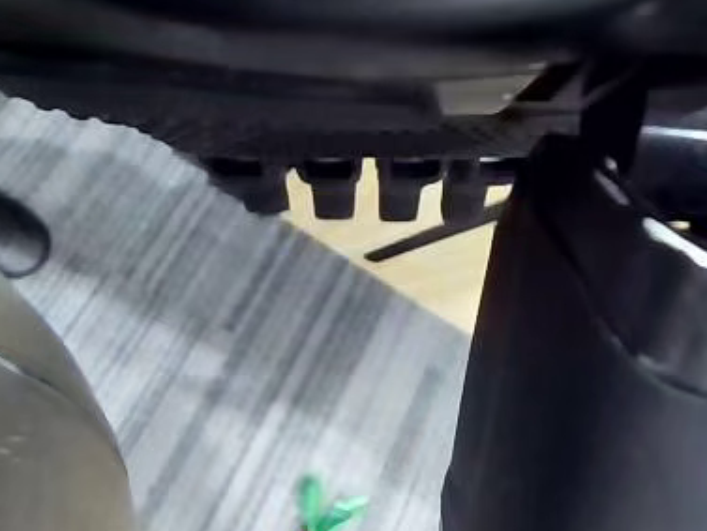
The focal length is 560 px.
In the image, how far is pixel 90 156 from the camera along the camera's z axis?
56.1cm

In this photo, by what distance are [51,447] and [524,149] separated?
0.132m

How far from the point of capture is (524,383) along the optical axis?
0.063 metres

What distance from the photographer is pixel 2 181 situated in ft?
1.750

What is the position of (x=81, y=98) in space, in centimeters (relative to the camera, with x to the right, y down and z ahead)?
(-3.3, -2.0, 6.8)

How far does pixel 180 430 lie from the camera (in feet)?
1.914

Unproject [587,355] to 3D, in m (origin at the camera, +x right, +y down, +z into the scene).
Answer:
(0.023, 0.009, 0.054)

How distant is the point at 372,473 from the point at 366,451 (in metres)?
0.028

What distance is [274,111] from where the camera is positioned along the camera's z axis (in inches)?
2.68

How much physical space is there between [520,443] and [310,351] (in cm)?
58.3

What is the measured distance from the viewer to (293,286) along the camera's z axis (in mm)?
632

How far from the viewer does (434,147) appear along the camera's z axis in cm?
8.3

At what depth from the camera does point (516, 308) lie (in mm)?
65

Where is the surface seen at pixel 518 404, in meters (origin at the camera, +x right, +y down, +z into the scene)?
(0.019, 0.016, 0.064)

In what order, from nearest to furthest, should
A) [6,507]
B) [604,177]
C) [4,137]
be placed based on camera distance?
[604,177], [6,507], [4,137]

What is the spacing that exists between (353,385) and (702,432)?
2.034 feet

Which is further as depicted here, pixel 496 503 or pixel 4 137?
pixel 4 137

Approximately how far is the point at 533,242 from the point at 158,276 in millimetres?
564

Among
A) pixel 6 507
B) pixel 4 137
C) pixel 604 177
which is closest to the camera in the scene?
pixel 604 177

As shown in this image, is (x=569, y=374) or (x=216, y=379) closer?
(x=569, y=374)

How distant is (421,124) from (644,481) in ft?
0.156

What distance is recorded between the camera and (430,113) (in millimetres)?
68
